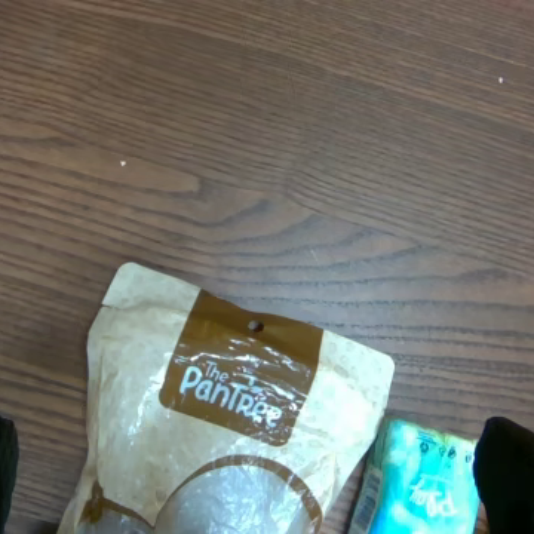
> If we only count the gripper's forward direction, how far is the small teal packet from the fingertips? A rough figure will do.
Close to 87 mm.
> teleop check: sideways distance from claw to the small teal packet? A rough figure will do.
Around 86 mm right.
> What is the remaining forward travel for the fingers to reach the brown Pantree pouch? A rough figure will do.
109 mm forward.
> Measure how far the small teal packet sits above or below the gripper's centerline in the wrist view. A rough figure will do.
About 128 mm down.
